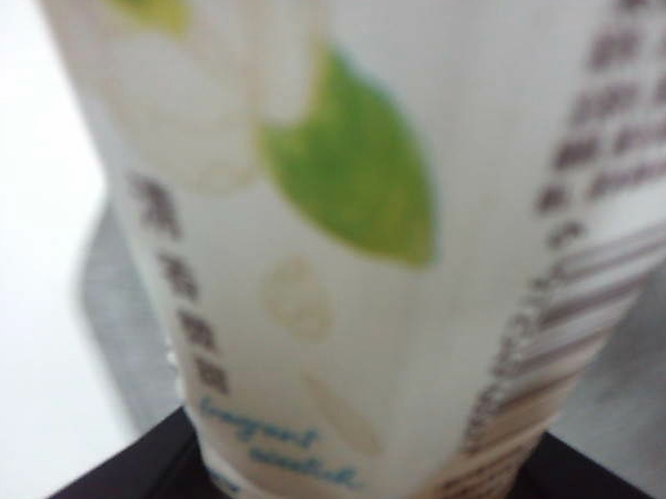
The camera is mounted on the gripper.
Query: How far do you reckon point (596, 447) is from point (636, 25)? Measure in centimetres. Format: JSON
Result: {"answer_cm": 25.7}
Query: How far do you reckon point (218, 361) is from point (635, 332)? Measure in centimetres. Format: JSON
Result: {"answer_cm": 24.4}
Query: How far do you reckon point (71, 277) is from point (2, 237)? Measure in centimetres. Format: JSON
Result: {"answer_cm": 10.3}
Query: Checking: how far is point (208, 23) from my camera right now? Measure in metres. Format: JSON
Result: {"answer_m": 0.042}
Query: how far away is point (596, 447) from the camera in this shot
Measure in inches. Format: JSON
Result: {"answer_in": 9.8}
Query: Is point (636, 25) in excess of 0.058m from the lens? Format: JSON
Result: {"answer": false}
